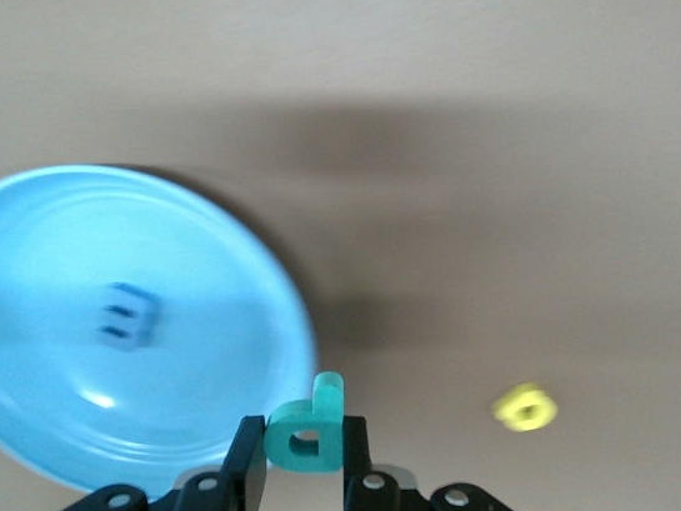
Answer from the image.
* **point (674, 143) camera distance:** 22 centimetres
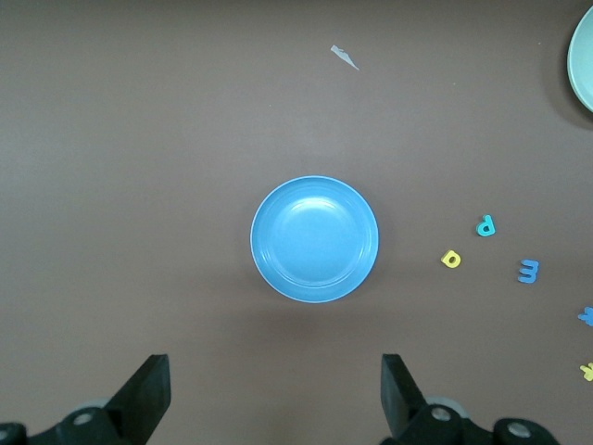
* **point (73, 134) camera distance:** 58 centimetres
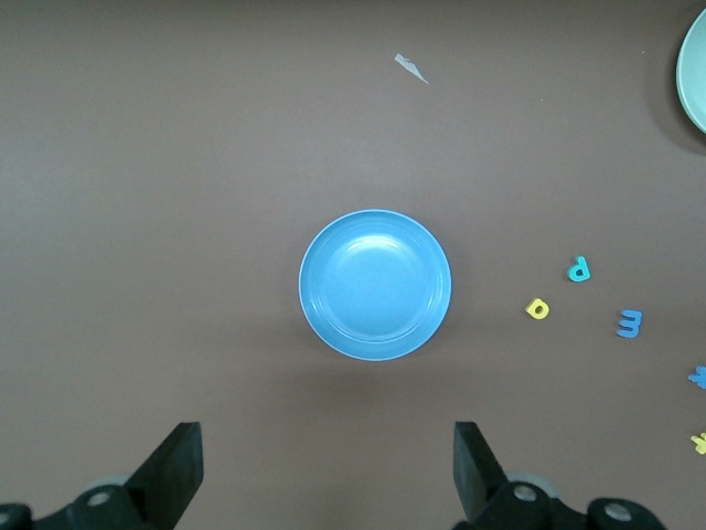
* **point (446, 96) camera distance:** 55 centimetres
